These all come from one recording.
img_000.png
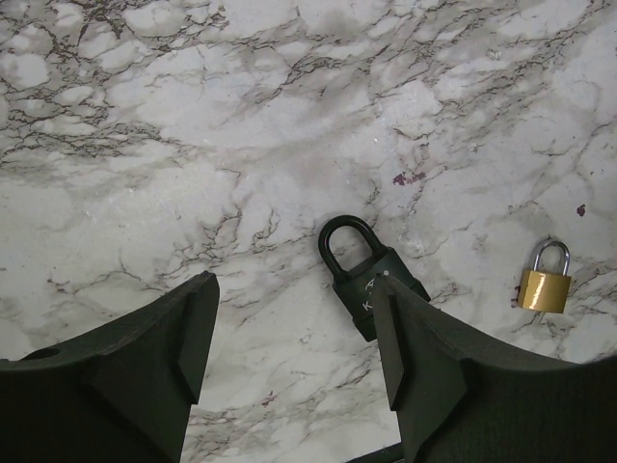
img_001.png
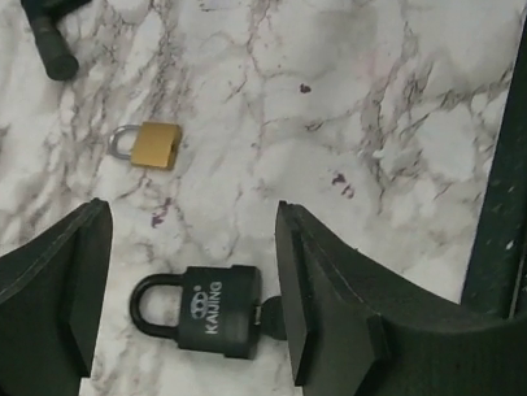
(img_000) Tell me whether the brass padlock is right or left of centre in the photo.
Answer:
Right
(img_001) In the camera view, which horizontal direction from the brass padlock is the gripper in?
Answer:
Right
